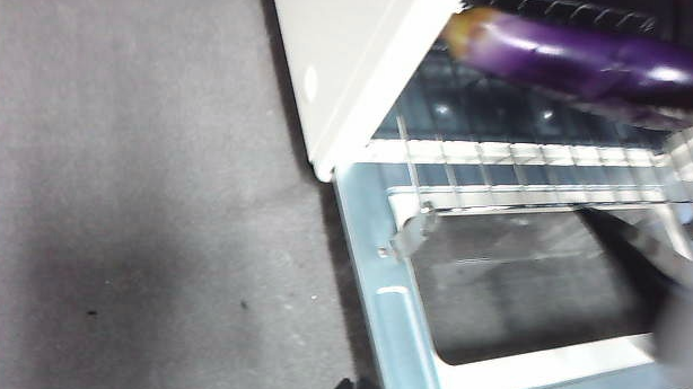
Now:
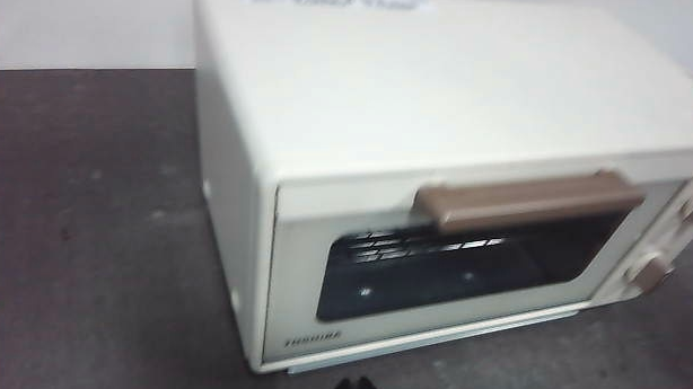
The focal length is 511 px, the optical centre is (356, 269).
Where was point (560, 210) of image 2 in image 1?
out of view
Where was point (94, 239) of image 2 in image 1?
out of view
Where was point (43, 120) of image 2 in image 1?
out of view
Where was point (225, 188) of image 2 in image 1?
out of view
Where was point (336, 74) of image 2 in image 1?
out of view
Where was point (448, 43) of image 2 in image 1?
out of view
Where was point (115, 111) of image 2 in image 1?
out of view
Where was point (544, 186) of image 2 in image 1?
out of view
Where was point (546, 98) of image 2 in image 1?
out of view
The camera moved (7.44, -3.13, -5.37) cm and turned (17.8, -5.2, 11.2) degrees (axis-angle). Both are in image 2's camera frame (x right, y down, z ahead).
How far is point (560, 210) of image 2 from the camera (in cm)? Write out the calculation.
Same point in image 1: out of view, so can't triangulate
Depth: about 27.5 cm
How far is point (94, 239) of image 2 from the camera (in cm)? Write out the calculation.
Same point in image 1: out of view, so can't triangulate
Depth: about 45.0 cm
